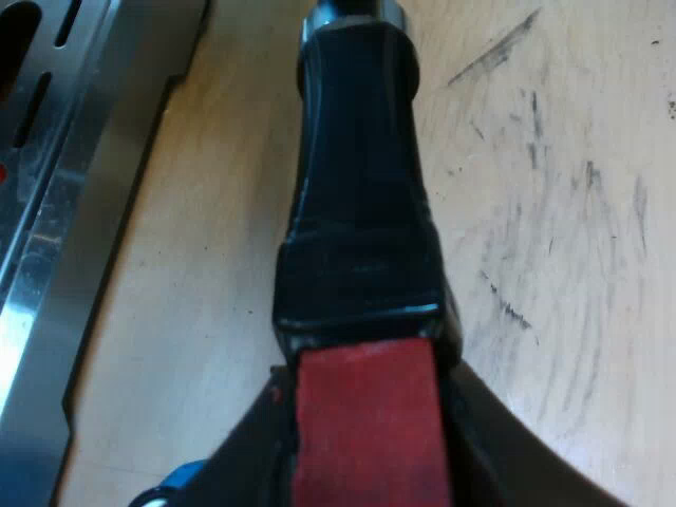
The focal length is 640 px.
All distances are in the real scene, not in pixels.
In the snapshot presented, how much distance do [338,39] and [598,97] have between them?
22.3cm

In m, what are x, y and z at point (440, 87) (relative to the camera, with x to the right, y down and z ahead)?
(0.047, -0.091, 0.320)

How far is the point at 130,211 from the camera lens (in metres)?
0.300

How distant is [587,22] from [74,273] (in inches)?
10.81

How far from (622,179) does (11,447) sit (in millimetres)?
273

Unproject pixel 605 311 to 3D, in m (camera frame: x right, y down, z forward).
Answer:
(0.110, 0.017, 0.274)

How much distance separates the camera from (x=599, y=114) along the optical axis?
0.311 metres

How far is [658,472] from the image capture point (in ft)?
0.815

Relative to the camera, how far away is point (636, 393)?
0.854 feet

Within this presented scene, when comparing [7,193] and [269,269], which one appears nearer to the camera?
[7,193]

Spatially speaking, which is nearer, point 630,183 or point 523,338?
point 523,338

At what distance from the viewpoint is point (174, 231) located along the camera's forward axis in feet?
0.971

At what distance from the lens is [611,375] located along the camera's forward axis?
0.263m

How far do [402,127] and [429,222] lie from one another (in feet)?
0.075

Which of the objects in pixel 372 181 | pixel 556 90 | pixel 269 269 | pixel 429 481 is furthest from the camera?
pixel 556 90

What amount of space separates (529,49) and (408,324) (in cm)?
27.8

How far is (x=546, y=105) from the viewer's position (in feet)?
1.029

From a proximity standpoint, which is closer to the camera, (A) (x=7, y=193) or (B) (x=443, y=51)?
(A) (x=7, y=193)

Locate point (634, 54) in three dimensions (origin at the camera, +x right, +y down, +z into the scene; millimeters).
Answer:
(144, -108, 323)

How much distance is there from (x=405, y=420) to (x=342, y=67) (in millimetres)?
74

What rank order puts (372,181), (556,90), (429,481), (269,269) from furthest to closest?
(556,90), (269,269), (372,181), (429,481)

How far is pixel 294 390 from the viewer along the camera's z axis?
10.2cm

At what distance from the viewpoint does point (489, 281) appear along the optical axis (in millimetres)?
281
